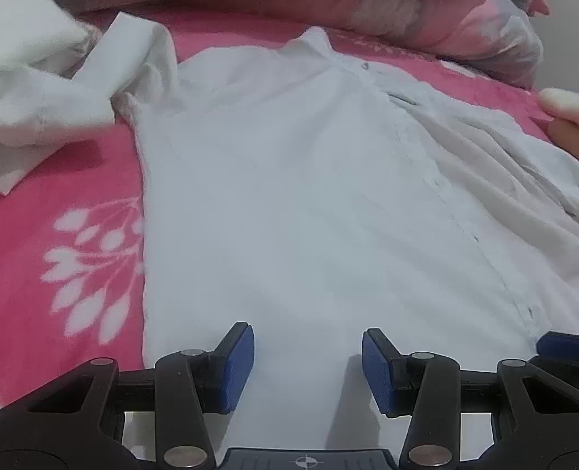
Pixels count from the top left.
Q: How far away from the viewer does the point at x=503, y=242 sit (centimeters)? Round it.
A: I'd say 27 cm.
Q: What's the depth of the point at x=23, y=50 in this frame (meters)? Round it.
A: Approximately 0.22 m.
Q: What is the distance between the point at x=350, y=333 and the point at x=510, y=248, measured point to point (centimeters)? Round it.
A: ~16 cm
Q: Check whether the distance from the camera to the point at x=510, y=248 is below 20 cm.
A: No.
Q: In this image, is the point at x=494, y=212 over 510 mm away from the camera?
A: No.
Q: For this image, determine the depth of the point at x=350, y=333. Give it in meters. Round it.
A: 0.18 m.
